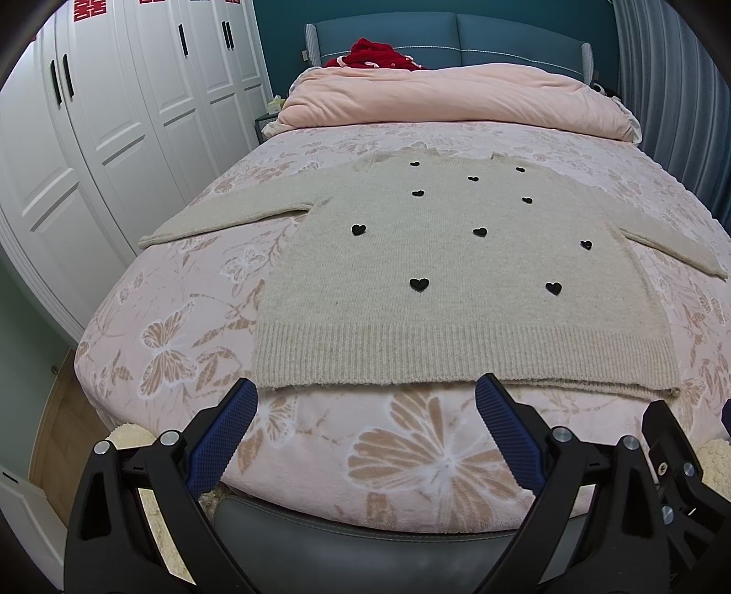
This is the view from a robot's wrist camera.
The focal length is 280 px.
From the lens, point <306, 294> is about 30.2 cm away.
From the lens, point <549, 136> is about 74.2 cm away.
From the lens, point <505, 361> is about 21.9 cm away.
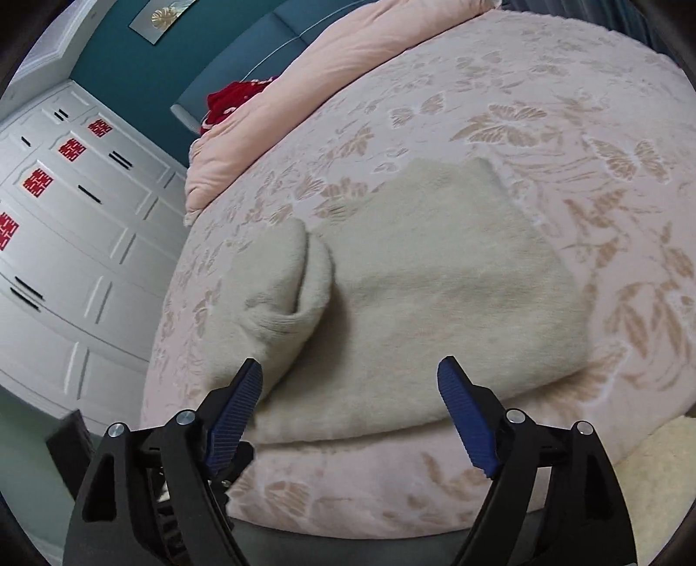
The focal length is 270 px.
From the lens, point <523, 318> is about 13.5 cm away.
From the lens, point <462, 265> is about 17.1 cm away.
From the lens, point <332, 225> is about 34.9 cm away.
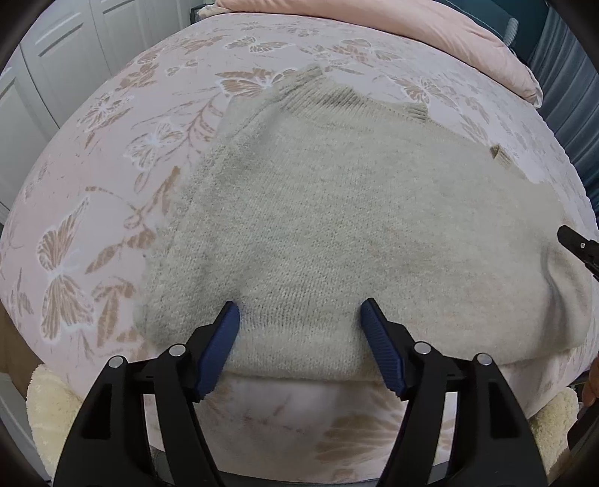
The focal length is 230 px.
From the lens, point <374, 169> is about 15.8 cm away.
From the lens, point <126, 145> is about 18.1 cm away.
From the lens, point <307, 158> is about 15.8 cm away.
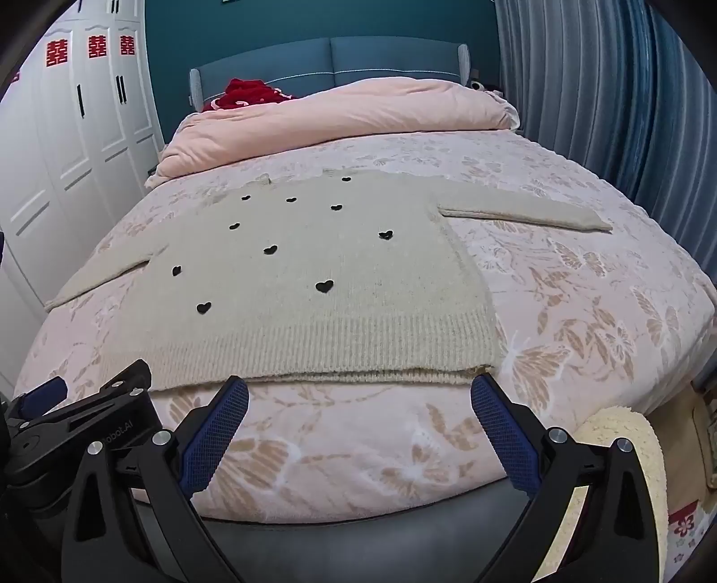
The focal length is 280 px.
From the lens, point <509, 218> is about 43.7 cm away.
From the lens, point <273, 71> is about 128.6 cm away.
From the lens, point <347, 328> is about 26.7 cm away.
